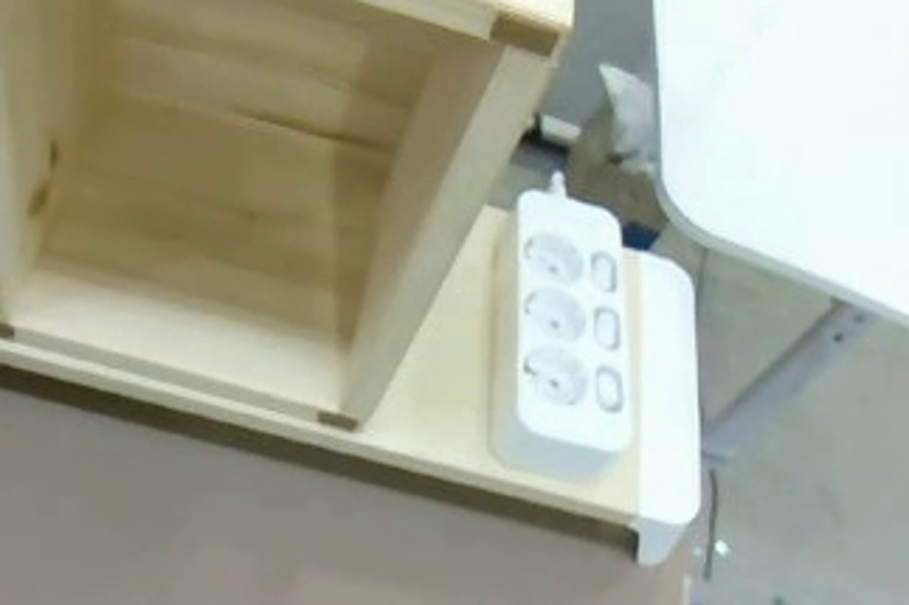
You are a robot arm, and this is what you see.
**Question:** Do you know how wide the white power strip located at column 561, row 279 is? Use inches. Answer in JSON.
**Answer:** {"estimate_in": 3.0}

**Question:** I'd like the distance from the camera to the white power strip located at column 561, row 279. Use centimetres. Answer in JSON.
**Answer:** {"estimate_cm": 57.9}

